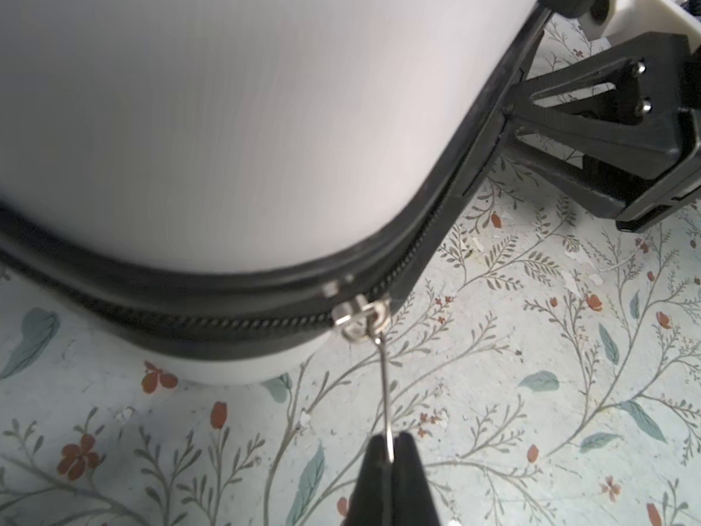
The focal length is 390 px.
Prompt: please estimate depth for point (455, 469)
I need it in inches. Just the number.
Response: 7.1

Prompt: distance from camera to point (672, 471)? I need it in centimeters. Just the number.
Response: 20.3

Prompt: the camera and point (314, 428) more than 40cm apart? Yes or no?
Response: no

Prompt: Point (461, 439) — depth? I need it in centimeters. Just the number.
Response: 18.6

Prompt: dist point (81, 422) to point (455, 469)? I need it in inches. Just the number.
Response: 6.1

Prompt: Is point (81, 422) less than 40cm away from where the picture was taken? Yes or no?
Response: yes

